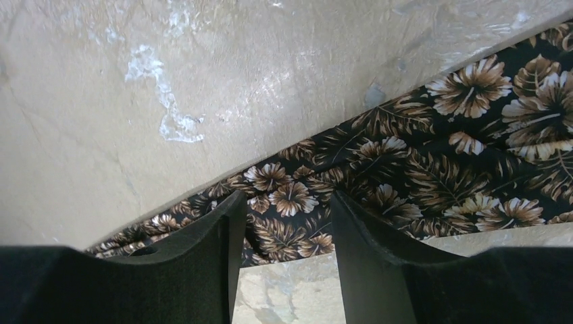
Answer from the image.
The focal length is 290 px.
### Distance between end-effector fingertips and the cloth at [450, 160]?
around 75 mm

